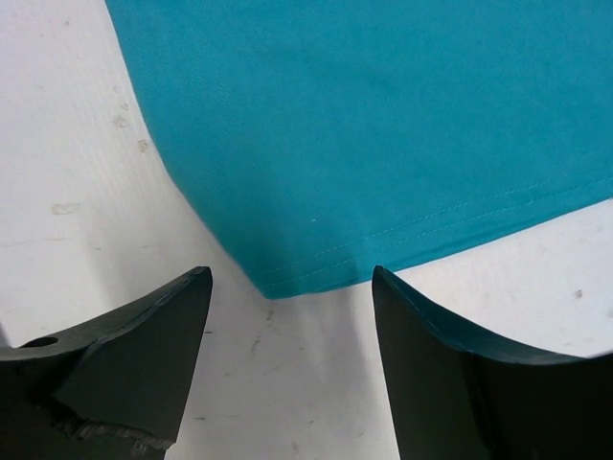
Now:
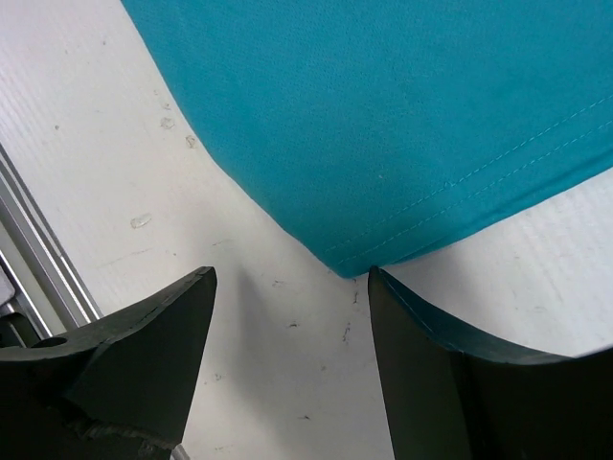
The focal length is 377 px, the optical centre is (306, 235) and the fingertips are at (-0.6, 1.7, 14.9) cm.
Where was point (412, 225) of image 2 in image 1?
[331, 265]
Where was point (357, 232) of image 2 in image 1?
[288, 263]
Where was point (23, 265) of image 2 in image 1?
out of view
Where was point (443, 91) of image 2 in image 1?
[373, 165]
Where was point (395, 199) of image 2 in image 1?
[322, 241]
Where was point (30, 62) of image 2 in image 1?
out of view
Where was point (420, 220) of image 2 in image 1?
[337, 262]
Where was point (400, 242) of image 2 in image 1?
[320, 277]
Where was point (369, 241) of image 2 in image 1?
[296, 271]
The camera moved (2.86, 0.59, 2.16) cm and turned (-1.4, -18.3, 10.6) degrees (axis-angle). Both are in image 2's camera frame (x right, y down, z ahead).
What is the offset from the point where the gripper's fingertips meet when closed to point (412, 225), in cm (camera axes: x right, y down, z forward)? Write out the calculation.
Match in image 1: (331, 265)
Lens distortion: small
Corrected for the turn = (331, 265) rotated by (1.4, 18.3, -10.6) degrees = (463, 240)
Parallax in x = 463 - 412 = 51 px
Pixels from centre = 463 - 306 = 157 px
Depth = (focal length * move right - pixels from centre * move ahead) / parallax = (377 * 2.86 - 157 * 2.16) / 51 = (1078.22 - 339.12) / 51 = 739.1 / 51 = 14.5 cm
Right of the camera = (x - centre x) * depth / focal length = (412 - 306) * 14.5 / 377 = 4.1 cm
Down from the camera = (y - centre y) * depth / focal length = (225 - 235) * 14.5 / 377 = -0.4 cm
Offset = (right, down, depth) - fingertips = (4.1, -0.4, 14.5) - (-0.6, 1.7, 14.9) = (4.7, -2.1, -0.4) cm
Would the fingertips close on that exact spot? maybe
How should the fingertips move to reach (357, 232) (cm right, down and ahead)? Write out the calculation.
Match in image 1: (288, 263)
Lens distortion: small
Corrected for the turn = (288, 263) rotated by (1.4, 18.3, -10.6) degrees = (415, 246)
Parallax in x = 415 - 357 = 58 px
Pixels from centre = 415 - 306 = 109 px
Depth = (focal length * move right - pixels from centre * move ahead) / parallax = (377 * 2.86 - 109 * 2.16) / 58 = (1078.22 - 235.44) / 58 = 842.78 / 58 = 14.5 cm
Right of the camera = (x - centre x) * depth / focal length = (357 - 306) * 14.5 / 377 = 2.0 cm
Down from the camera = (y - centre y) * depth / focal length = (232 - 235) * 14.5 / 377 = -0.1 cm
Offset = (right, down, depth) - fingertips = (2.0, -0.1, 14.5) - (-0.6, 1.7, 14.9) = (2.6, -1.8, -0.4) cm
Would the fingertips close on that exact spot? maybe
